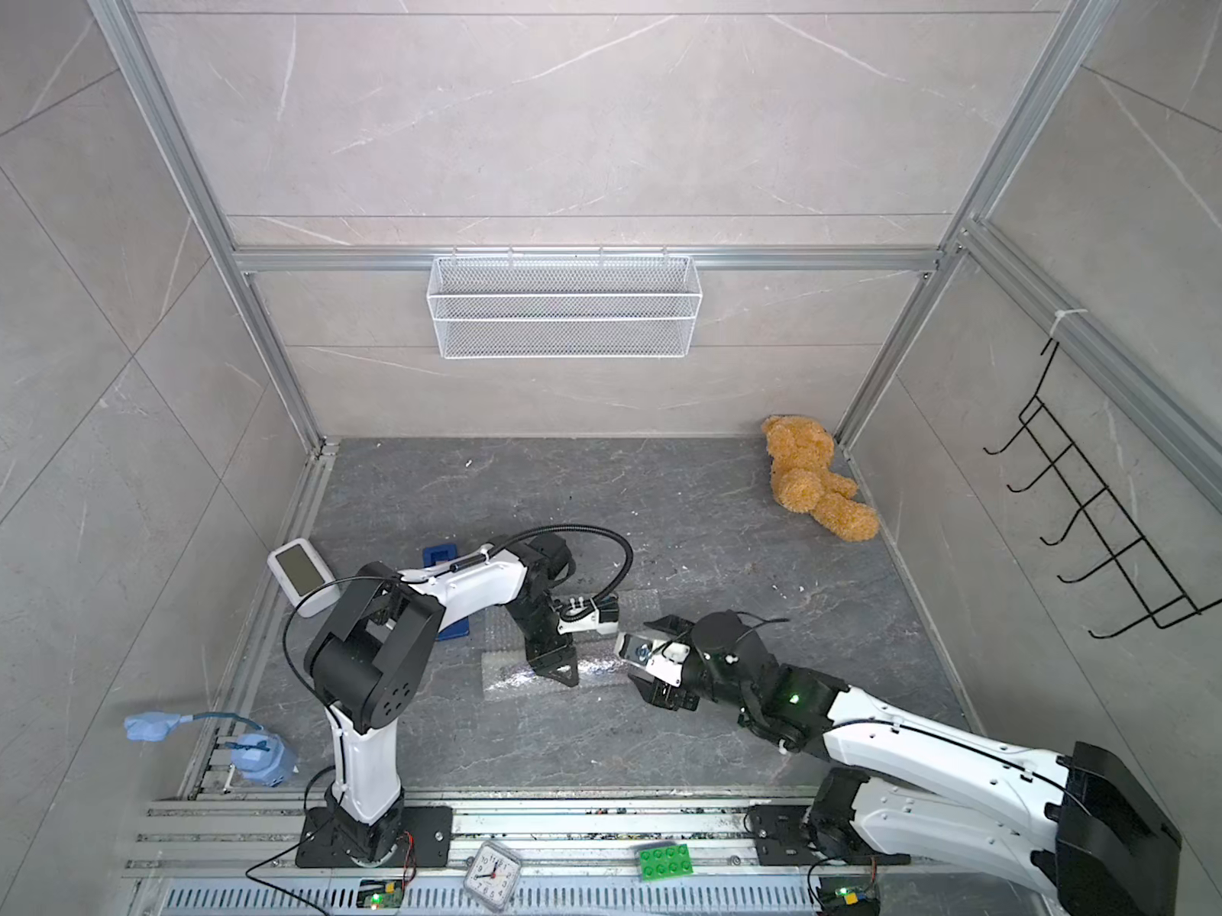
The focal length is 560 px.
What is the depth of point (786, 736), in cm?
57.9
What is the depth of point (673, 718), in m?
0.857
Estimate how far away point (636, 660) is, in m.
0.677
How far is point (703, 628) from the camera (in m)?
0.643
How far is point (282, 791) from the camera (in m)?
0.805
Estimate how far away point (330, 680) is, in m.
0.506
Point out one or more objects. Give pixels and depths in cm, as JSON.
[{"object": "green toy brick", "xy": [670, 862], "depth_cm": 70.1}, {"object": "small white analog clock", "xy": [493, 872], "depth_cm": 70.7}, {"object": "tan teddy bear", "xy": [797, 487], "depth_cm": 95.4}]
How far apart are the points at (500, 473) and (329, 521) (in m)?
0.353
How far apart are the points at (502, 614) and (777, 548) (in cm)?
53.1
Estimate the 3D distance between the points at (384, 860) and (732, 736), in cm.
51.3
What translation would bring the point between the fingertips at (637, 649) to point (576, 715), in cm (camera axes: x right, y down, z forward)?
-8.7, 11.5, 4.7
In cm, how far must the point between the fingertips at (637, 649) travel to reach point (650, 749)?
15.5
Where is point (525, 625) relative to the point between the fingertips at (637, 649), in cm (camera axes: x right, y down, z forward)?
-16.1, -4.1, -2.2
